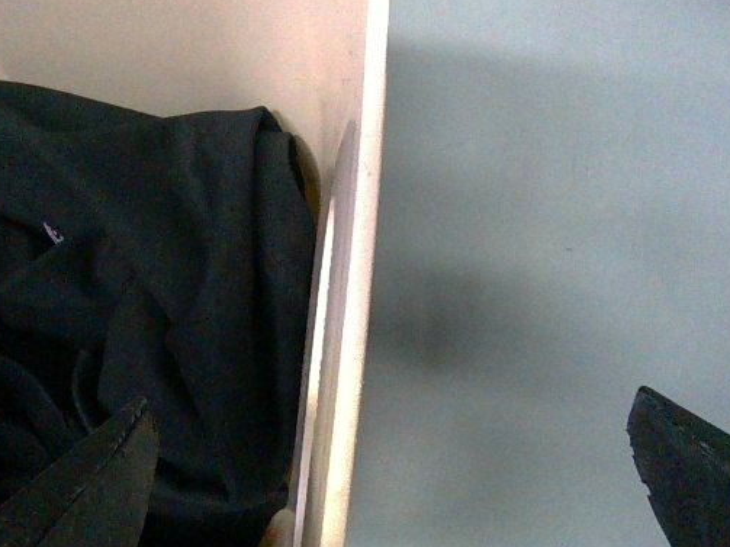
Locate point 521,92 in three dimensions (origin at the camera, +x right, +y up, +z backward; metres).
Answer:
(0.088, 0.102, -0.330)

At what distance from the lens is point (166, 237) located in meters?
0.220

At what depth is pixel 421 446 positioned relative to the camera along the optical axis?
0.982 feet

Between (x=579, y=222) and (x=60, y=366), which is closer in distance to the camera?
(x=60, y=366)

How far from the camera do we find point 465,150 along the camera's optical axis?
0.323 metres

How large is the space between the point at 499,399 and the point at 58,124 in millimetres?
249

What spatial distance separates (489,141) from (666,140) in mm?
100

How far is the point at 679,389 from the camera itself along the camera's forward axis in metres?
0.313

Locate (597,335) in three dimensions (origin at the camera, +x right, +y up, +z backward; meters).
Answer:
(0.123, -0.033, -0.314)

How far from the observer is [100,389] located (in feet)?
0.738

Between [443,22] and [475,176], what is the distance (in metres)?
0.092

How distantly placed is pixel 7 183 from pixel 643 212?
31.9 cm

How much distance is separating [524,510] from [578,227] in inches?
6.00

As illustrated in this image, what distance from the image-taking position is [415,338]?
1.006 ft

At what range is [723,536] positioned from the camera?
8.2 cm

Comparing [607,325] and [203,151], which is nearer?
[203,151]

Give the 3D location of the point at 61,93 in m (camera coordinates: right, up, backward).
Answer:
(-0.134, 0.080, -0.247)

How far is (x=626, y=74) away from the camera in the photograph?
33.6 cm

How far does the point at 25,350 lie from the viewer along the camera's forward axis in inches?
9.64

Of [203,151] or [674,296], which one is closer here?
[203,151]
